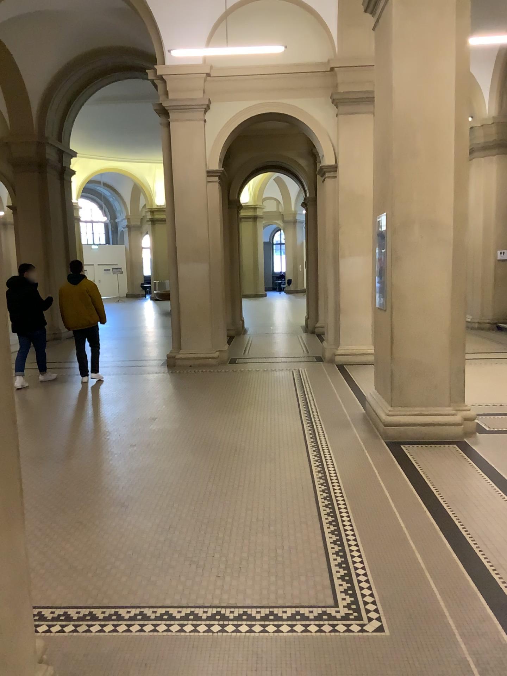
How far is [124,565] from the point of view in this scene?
3.07m

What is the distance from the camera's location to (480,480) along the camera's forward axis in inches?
161

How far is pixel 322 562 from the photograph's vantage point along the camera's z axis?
9.99ft

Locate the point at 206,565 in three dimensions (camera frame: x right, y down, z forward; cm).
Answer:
(-25, 128, 305)

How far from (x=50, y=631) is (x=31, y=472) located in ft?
6.82

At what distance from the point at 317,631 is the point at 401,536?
1.01 metres

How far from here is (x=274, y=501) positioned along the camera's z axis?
12.6ft

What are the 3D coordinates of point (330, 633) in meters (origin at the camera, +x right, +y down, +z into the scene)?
(0.34, 1.34, 2.47)

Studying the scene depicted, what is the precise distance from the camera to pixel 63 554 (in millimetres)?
3193

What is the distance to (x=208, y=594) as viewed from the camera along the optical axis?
2.79m

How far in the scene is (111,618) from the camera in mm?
2617

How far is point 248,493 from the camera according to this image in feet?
13.1

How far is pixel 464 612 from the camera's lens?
2.58 metres

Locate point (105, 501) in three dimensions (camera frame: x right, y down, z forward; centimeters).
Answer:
(-102, 118, 388)
